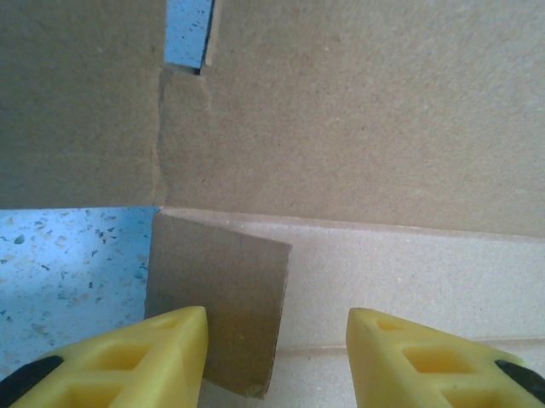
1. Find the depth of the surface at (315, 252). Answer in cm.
12.5 cm
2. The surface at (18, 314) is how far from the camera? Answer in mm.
114 mm
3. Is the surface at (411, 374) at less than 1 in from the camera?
Nope
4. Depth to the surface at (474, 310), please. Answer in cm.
14.9 cm
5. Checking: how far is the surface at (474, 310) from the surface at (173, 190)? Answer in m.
0.142 m
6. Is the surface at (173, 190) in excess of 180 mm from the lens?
Nope
